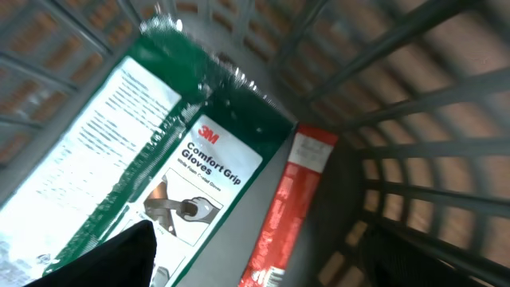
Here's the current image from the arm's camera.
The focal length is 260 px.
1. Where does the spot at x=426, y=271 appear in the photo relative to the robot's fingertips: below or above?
below
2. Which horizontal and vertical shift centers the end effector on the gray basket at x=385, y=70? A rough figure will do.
7 centimeters right; 5 centimeters up
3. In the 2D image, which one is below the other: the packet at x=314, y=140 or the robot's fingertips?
the robot's fingertips
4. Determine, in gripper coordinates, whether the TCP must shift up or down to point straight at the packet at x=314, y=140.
down
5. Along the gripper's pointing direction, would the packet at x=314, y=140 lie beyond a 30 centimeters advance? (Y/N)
N
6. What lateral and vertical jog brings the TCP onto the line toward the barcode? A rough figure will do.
2 centimeters right; 11 centimeters down
